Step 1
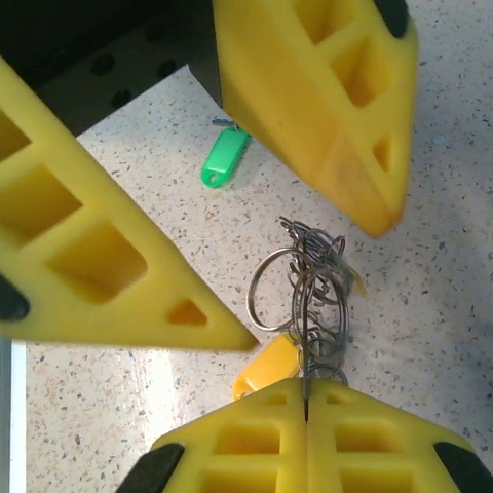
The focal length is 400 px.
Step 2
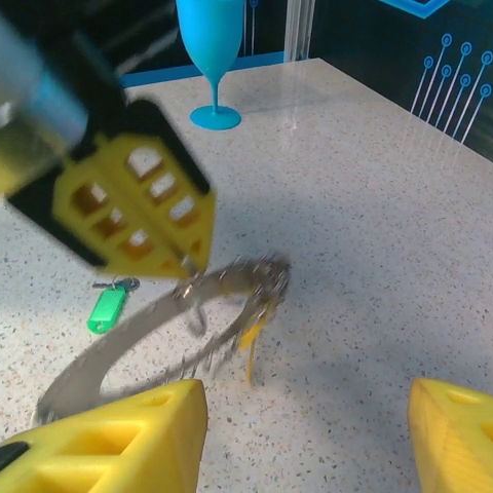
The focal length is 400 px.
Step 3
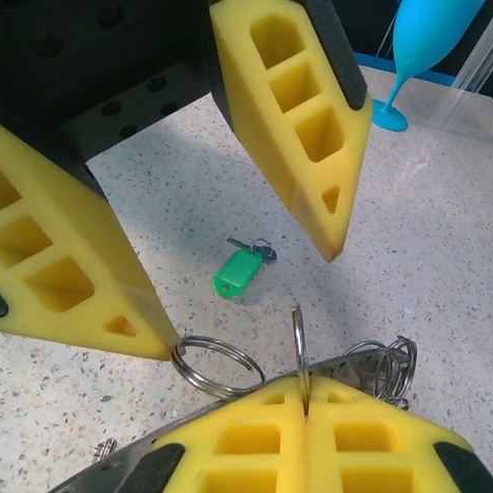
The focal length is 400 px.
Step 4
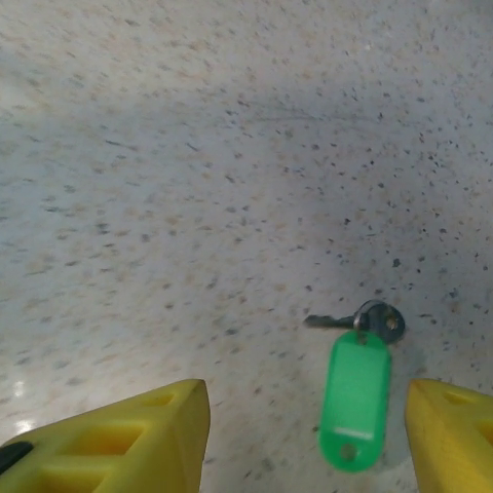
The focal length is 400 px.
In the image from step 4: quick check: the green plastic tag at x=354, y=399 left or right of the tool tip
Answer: Right
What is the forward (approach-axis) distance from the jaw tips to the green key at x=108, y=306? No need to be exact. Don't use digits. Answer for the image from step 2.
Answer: Nine inches
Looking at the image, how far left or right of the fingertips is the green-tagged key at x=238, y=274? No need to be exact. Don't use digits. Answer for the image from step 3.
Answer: Left two inches
